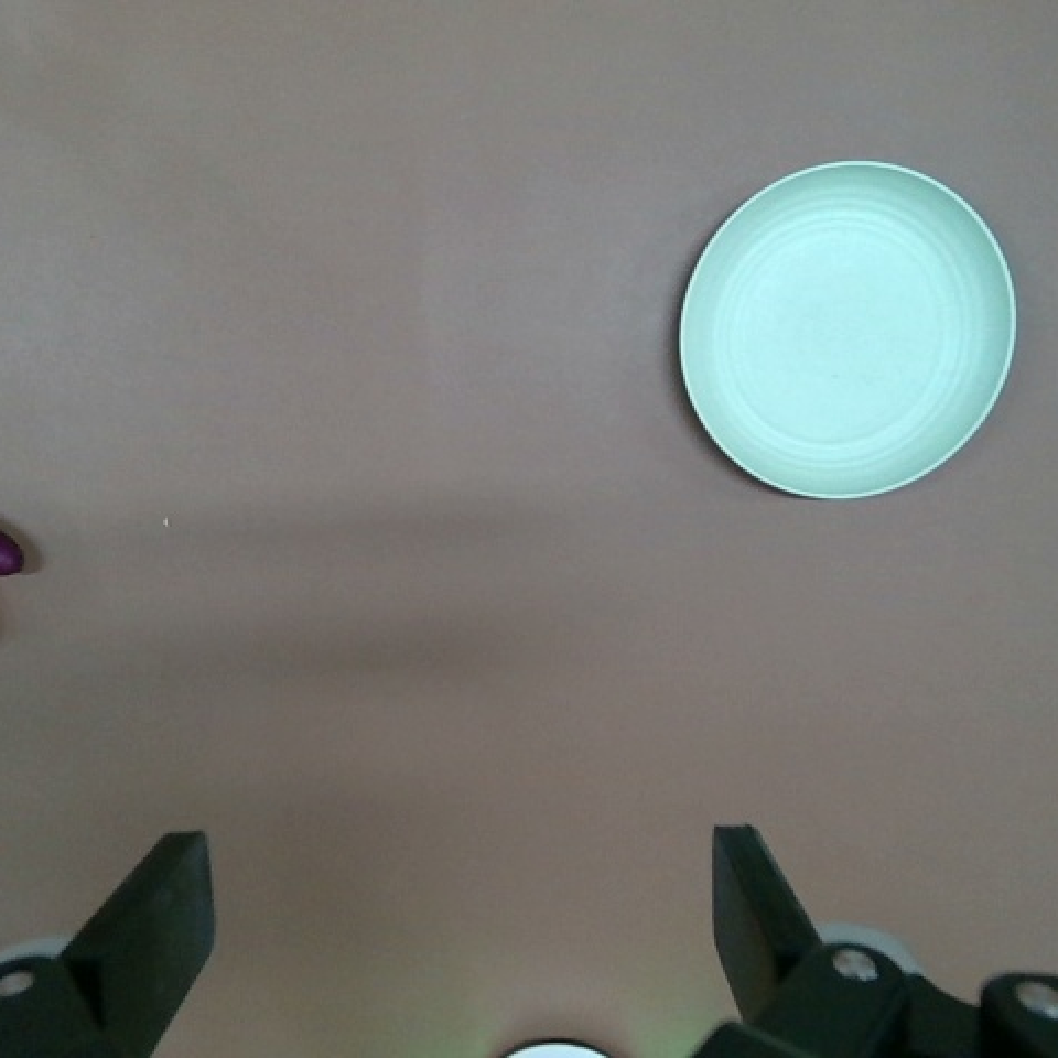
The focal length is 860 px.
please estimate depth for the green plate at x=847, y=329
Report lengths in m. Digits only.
0.590
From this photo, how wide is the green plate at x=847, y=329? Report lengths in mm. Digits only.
224
